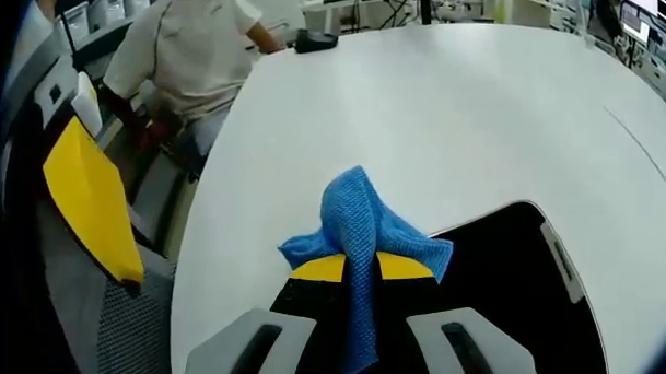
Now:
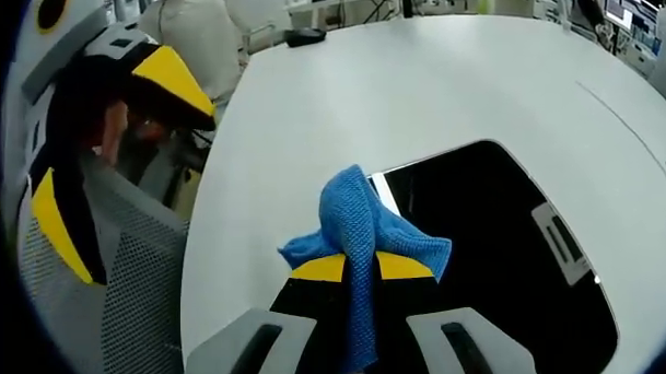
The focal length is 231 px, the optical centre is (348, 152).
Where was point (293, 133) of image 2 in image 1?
[291, 167]
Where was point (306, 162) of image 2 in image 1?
[304, 209]
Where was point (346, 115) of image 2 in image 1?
[354, 148]
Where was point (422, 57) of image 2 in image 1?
[445, 73]
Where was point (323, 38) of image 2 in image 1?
[335, 44]
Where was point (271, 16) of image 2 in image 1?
[284, 15]
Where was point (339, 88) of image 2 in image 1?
[348, 109]
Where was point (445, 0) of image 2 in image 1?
[462, 4]
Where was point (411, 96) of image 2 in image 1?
[433, 127]
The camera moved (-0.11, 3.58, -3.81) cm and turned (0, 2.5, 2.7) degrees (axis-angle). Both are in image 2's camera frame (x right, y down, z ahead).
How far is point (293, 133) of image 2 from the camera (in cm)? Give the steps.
Same point in image 1: (291, 167)
Lens distortion: small
Without the rotation = (291, 167) rotated by (0, -2.5, -2.7) degrees = (281, 170)
Disparity in y = 170 − 133 = 37 px
Pixels from centre = 170 − 152 = 18 px
Depth = (focal length × move down − pixels from centre × move ahead) ÷ disparity = (231 × 3.58 − 18 × (-3.81)) ÷ 37 = (826.98 − (-68.58)) ÷ 37 = 895.56 ÷ 37 = 24.2 cm
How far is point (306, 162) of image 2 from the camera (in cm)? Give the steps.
Same point in image 1: (304, 209)
Lens distortion: small
Without the rotation = (304, 209) rotated by (0, -2.5, -2.7) degrees = (296, 212)
Disparity in y = 212 − 162 = 50 px
Pixels from centre = 212 − 152 = 60 px
Depth = (focal length × move down − pixels from centre × move ahead) ÷ disparity = (231 × 3.58 − 60 × (-3.81)) ÷ 50 = (826.98 − (-228.6)) ÷ 50 = 1055.58 ÷ 50 = 21.1 cm
